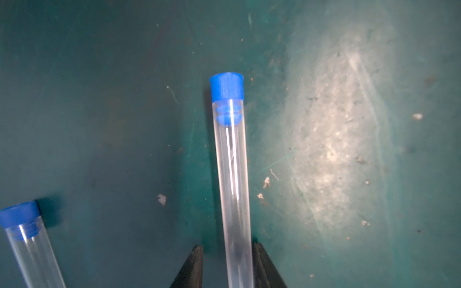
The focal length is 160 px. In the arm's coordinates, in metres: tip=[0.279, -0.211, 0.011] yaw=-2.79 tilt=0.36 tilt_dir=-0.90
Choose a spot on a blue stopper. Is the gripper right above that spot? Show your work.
Blue stopper: pixel (226, 82)
Spot straight below the gripper: (228, 246)
Gap right in the image: about 0.002 m
Gap up in the image: about 0.083 m
Image right, in the arm's axes = (cos(yaw), sin(yaw)) = (cos(-2.79), sin(-2.79)) = (-0.939, -0.344)
Image up, in the arm's axes = (-sin(yaw), cos(yaw)) = (0.344, -0.939)
Move = gap right * image right + gap up * image up = 0.002 * (-0.939, -0.344) + 0.083 * (0.344, -0.939) = (0.027, -0.079) m
New position = tip + move = (0.279, -0.211) + (0.027, -0.079) = (0.306, -0.290) m
Distance to move = sqrt(0.027^2 + (-0.079)^2) = 0.083 m
Lined up (within 0.02 m)? 0.083 >= 0.02, so no
